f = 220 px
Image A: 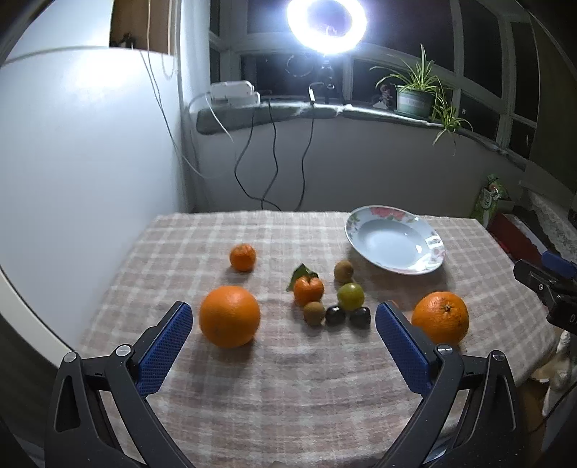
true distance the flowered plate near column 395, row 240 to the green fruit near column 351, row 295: 7 inches.
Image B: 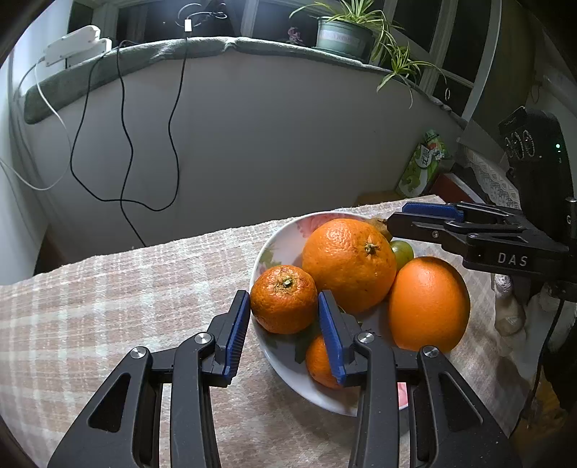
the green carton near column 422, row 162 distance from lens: 28 inches.
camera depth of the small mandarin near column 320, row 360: 4 inches.
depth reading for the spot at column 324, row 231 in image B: 6 inches.
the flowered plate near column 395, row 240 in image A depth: 14 inches.
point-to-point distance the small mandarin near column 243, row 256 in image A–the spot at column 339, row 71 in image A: 54 inches.
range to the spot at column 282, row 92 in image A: 47 inches.
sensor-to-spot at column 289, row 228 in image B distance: 7 inches.
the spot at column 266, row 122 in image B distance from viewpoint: 17 inches.
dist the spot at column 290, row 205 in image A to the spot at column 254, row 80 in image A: 39 inches.
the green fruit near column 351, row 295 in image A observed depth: 10 inches.
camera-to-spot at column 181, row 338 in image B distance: 5 inches.
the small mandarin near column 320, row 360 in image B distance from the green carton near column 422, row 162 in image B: 34 inches.
